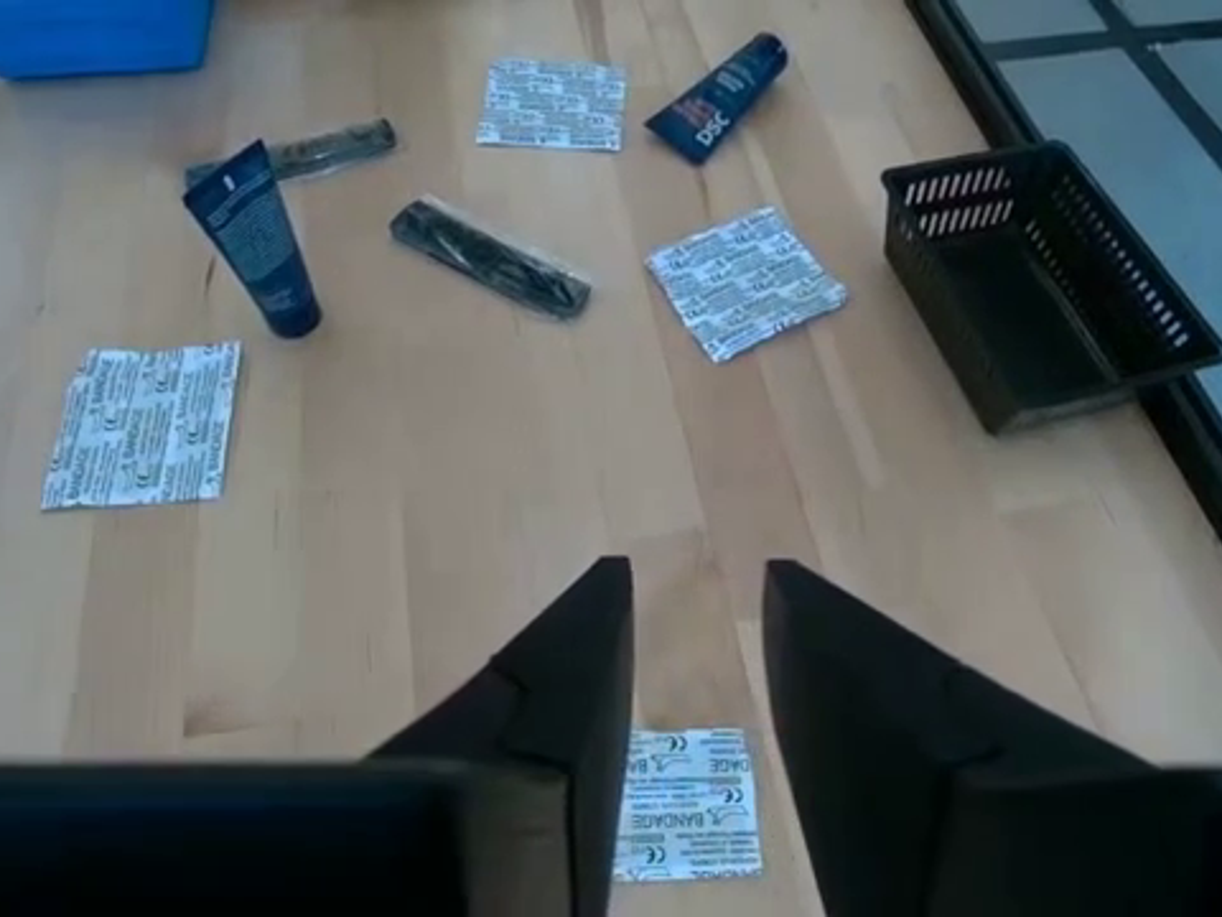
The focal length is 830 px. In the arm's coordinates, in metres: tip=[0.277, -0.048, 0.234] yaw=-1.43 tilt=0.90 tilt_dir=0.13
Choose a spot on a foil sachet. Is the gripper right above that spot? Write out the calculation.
Foil sachet: at (683, 836)
Going straight down, the gripper lands at: (646, 832)
Gap right in the image: about 0.014 m
Gap up in the image: about -0.001 m
Image right, in the arm's axes = (cos(yaw), sin(yaw)) = (cos(-1.43), sin(-1.43)) = (0.140, -0.990)
Image up, in the arm's axes = (-sin(yaw), cos(yaw)) = (0.990, 0.140)
Move = gap right * image right + gap up * image up = 0.014 * (0.140, -0.990) + (-0.001) * (0.990, 0.140) = (0.001, -0.014) m
Goal = tip + move = (0.277, -0.048) + (0.001, -0.014) = (0.278, -0.062) m
Distance to move = sqrt(0.001^2 + (-0.014)^2) = 0.014 m
Lined up (within 0.02 m)? 0.014 < 0.02, so yes
